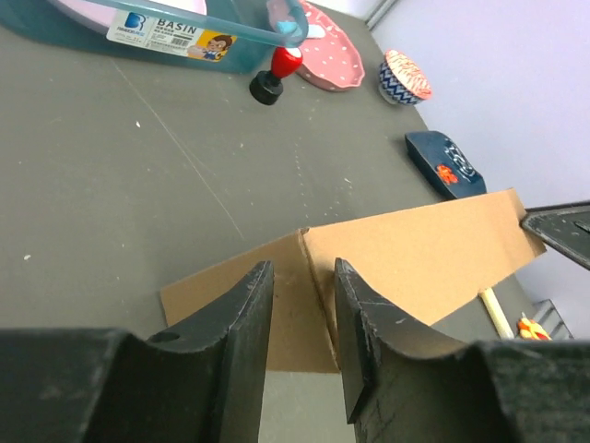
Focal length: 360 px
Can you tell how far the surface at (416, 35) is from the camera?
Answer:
0.791 metres
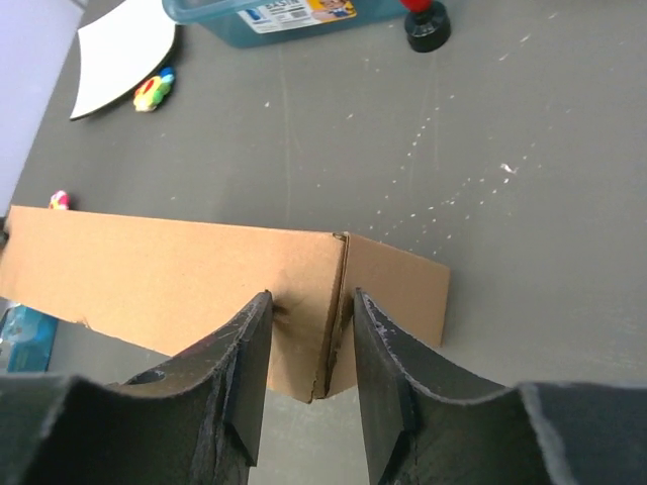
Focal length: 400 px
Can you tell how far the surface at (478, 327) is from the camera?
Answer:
0.287 metres
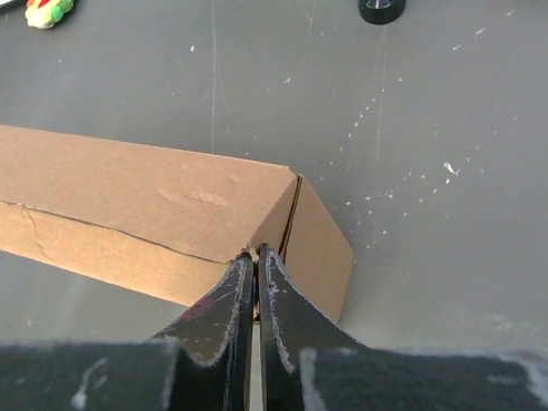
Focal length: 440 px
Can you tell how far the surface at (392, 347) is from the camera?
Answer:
0.312 metres
